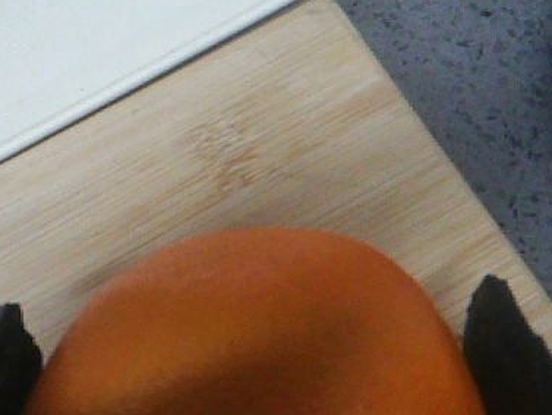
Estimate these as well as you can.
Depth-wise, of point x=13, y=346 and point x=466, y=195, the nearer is point x=13, y=346.
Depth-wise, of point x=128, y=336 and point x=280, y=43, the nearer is point x=128, y=336.
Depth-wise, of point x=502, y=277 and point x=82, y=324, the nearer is point x=82, y=324.
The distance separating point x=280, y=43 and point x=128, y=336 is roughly 10.1 centimeters.
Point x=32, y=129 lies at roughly 17.6 centimeters from the camera.
